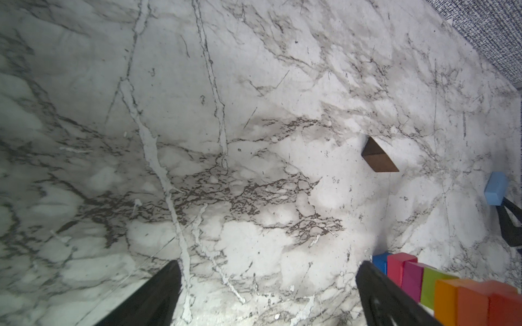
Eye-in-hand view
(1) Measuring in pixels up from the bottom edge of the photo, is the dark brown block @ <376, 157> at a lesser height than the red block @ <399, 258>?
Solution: no
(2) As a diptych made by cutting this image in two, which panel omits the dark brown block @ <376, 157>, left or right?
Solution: left
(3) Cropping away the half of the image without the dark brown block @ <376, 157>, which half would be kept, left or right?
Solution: right
